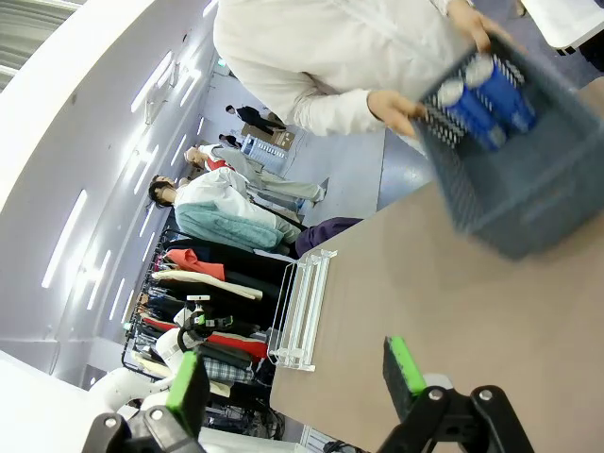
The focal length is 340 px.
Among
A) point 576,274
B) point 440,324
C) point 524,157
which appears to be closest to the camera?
point 576,274

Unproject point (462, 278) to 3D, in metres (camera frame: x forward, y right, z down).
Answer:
(0.552, 0.281, 0.080)

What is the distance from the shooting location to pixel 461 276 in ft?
1.829

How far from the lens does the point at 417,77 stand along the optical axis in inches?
25.47

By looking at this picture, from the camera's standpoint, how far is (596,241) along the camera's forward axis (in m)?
0.328

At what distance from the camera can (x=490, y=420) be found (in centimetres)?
7.7

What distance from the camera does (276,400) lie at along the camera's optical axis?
1055mm

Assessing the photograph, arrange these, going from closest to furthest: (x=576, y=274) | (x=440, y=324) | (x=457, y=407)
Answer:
(x=457, y=407), (x=576, y=274), (x=440, y=324)

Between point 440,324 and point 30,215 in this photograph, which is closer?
point 440,324

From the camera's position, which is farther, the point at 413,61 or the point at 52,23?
the point at 52,23

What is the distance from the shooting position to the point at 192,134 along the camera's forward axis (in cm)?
569.9

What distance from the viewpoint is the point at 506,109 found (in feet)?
1.547

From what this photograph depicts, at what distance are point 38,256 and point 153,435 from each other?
3.513 m

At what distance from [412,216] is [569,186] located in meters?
0.457

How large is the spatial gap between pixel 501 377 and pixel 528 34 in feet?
6.395

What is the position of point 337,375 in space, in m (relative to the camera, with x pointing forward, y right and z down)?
(0.800, 0.087, 0.354)

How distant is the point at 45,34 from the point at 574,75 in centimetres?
363.8

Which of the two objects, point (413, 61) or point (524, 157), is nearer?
point (524, 157)

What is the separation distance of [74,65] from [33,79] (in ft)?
1.549

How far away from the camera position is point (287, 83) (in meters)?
0.715

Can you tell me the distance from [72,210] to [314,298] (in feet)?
10.334

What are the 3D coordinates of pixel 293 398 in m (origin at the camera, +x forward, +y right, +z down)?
(0.962, -0.029, 0.506)

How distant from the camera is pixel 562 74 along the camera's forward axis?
1143 millimetres
